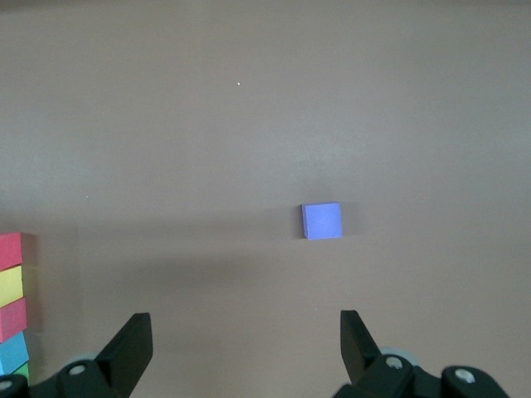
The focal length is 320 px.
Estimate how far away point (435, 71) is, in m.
0.599
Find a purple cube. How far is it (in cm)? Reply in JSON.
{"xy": [321, 217], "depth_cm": 55.2}
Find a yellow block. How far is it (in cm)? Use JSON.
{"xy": [12, 292], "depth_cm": 58.7}
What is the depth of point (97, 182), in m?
0.603
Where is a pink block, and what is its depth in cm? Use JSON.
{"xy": [13, 322], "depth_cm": 58.7}
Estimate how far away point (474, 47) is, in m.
0.597
